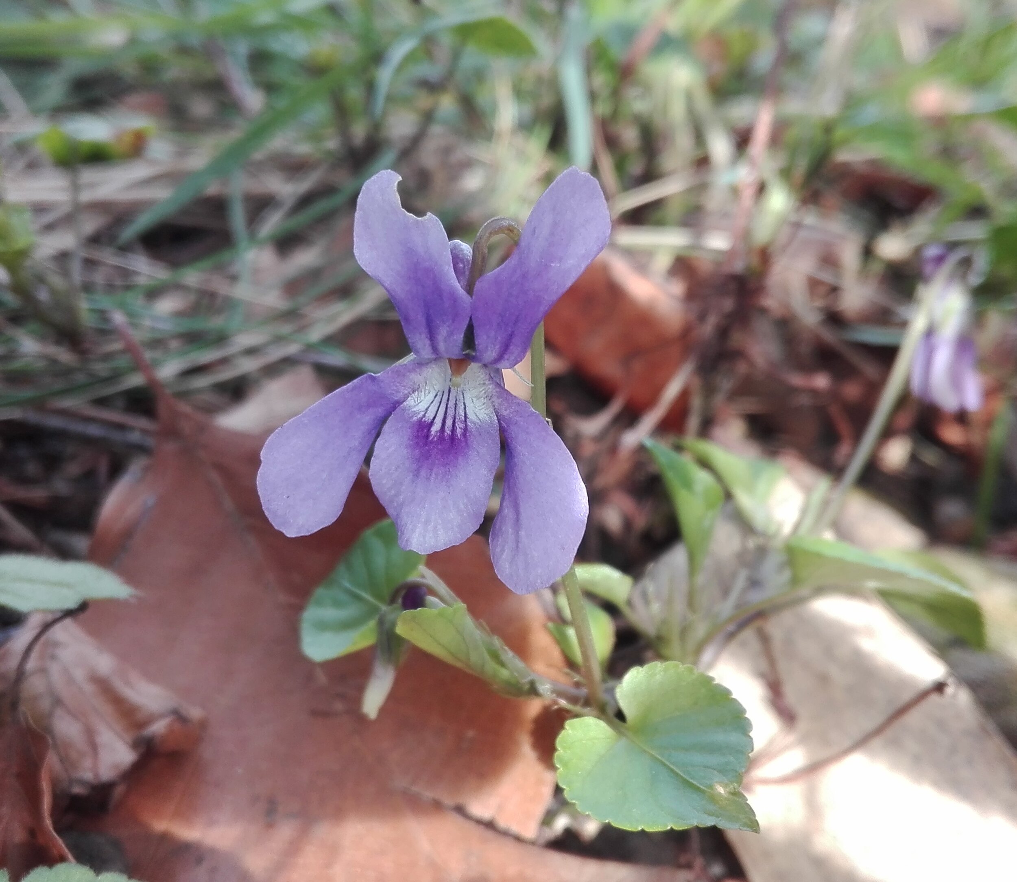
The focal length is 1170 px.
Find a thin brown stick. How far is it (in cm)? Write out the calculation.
Position in the image: (853, 745)
Opposite edges: (745, 785), (949, 684)
Size in pixels = sqrt((949 - 745)^2 + (785 - 684)^2) = 228 px
Physical size: about 1.5 cm
Depth = focal length * physical size / size in pixels = 1170 * 1.5 / 228 = 7.7 cm
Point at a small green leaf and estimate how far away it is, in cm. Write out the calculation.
Position in the image: (660, 755)
Opposite edges: (558, 769), (751, 743)
Size in pixels = sqrt((751 - 558)^2 + (769 - 743)^2) = 195 px
Physical size: about 1.0 cm
Depth = focal length * physical size / size in pixels = 1170 * 1.0 / 195 = 6.0 cm
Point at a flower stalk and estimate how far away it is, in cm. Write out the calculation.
Position in the image: (568, 579)
Opposite edges: (478, 237), (600, 713)
Size in pixels = sqrt((600 - 478)^2 + (713 - 237)^2) = 491 px
Physical size: about 2.7 cm
Depth = focal length * physical size / size in pixels = 1170 * 2.7 / 491 = 6.4 cm
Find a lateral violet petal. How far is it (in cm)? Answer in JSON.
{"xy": [535, 501], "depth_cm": 5.8}
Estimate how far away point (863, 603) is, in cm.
8.8
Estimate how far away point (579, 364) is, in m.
0.109
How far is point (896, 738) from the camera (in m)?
0.079
